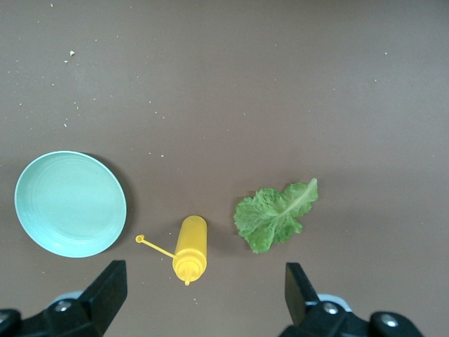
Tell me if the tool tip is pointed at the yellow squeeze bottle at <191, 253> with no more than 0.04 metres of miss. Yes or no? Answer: No
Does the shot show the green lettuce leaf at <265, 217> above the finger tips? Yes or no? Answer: Yes
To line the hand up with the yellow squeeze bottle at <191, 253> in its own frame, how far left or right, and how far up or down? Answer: Left 0.036 metres and down 0.079 metres
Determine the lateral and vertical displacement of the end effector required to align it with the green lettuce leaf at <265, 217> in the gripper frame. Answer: Right 0.085 metres and down 0.064 metres
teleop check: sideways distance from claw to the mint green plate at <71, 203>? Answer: Left 0.274 metres
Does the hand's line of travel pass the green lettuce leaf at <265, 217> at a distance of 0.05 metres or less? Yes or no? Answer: No
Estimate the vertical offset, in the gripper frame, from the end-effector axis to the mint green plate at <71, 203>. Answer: Down 0.042 metres
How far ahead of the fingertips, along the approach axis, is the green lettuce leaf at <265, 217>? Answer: 0.322 metres
